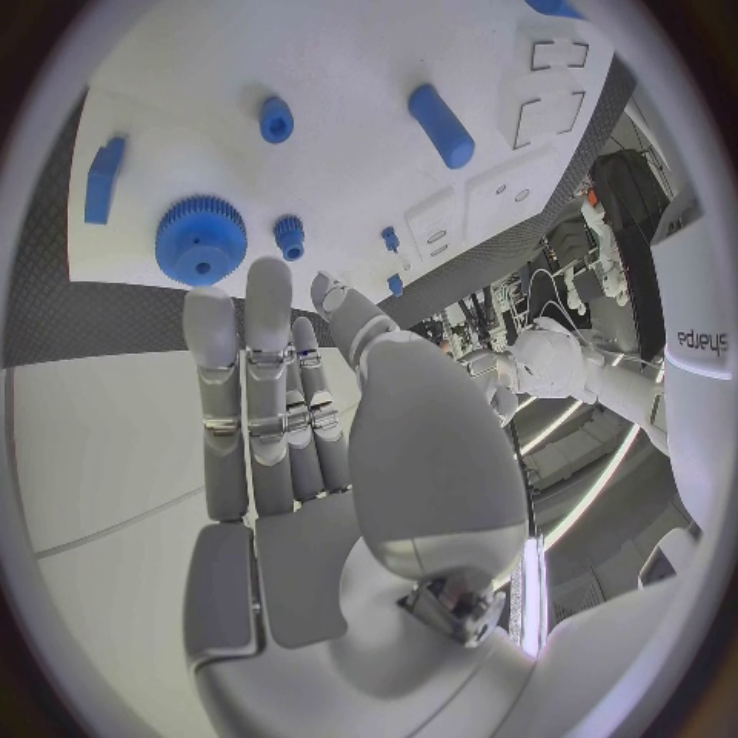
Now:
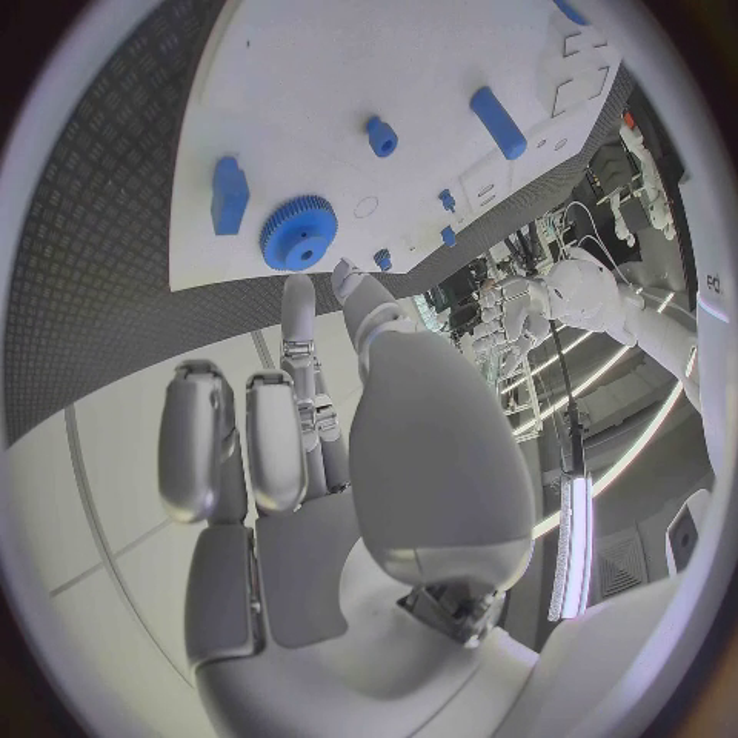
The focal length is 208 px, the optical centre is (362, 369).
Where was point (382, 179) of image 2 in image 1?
[303, 193]
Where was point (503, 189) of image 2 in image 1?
[457, 241]
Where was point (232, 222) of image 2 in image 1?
[100, 209]
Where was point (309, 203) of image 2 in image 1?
[210, 206]
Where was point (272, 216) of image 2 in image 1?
[167, 214]
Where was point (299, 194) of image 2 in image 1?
[197, 193]
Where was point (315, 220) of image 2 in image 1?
[215, 227]
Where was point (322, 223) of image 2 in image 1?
[222, 233]
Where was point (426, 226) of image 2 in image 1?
[369, 269]
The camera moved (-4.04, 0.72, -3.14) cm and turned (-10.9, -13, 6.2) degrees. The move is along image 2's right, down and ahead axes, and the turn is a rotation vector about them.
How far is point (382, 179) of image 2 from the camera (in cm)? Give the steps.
Match in image 1: (303, 193)
Lens distortion: too large to triangulate
Depth ≈ 13.5 cm
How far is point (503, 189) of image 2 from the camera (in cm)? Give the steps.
Match in image 1: (457, 241)
Lens distortion: too large to triangulate
Depth ≈ 20.9 cm
